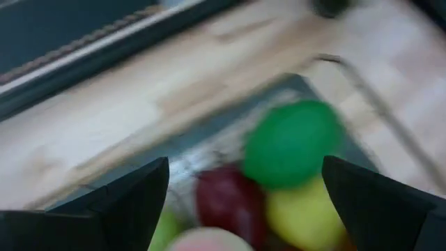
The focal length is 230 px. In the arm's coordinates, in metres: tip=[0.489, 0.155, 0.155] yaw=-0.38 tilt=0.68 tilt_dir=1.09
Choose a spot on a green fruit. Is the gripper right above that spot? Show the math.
Green fruit: at (292, 142)
Where the gripper would land: (228, 183)
Gap right in the image ≈ 0.043 m
Gap up in the image ≈ 0.027 m
Image right, in the arm's axes = (cos(yaw), sin(yaw)) = (cos(-0.38), sin(-0.38)) = (0.929, -0.371)
Image up, in the arm's axes = (-sin(yaw), cos(yaw)) = (0.371, 0.929)
Move = gap right * image right + gap up * image up = 0.043 * (0.929, -0.371) + 0.027 * (0.371, 0.929) = (0.050, 0.009) m
New position = tip + move = (0.489, 0.155) + (0.050, 0.009) = (0.539, 0.164) m
Distance to move = sqrt(0.050^2 + 0.009^2) = 0.051 m
Lined up (within 0.02 m)? 0.051 >= 0.02, so no
